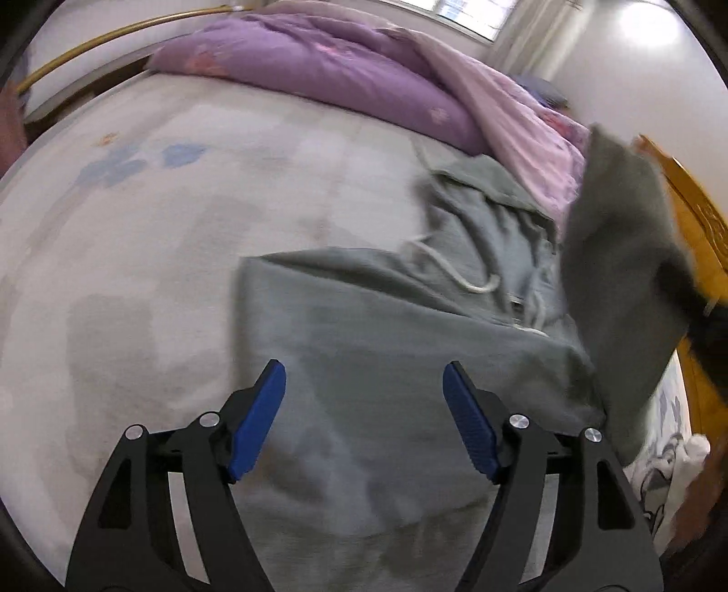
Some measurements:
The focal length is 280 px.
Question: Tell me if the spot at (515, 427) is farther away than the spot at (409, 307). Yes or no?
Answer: no

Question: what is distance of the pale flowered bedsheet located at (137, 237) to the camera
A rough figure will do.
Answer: around 189 mm

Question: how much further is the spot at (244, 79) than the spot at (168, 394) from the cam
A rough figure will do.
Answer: around 239 mm

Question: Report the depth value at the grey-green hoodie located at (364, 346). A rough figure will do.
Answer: around 220 mm

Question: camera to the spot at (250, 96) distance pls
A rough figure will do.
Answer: around 371 mm

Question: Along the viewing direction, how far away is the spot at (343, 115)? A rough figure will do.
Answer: around 423 mm

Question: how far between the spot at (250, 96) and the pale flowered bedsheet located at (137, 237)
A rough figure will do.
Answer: around 353 mm

